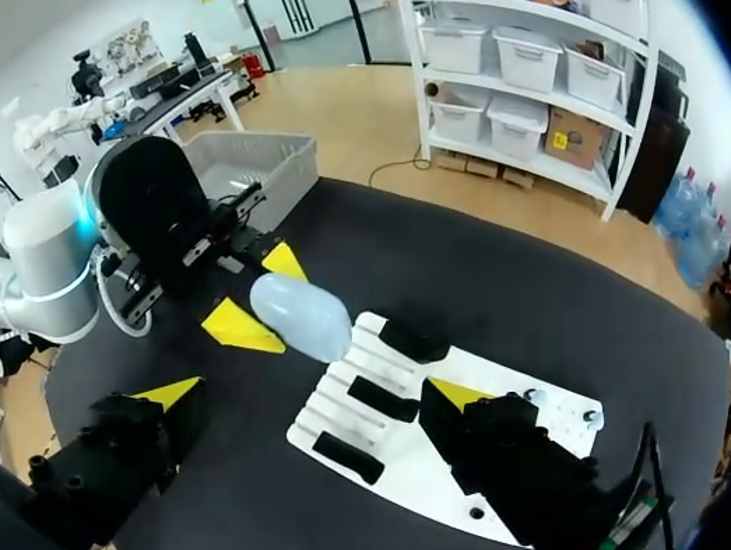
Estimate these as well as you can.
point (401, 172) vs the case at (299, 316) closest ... the case at (299, 316)
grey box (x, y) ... (249, 163)
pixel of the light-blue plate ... light-blue plate not found
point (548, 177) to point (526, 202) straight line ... 19.5 centimeters
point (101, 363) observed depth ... 32.3 centimeters
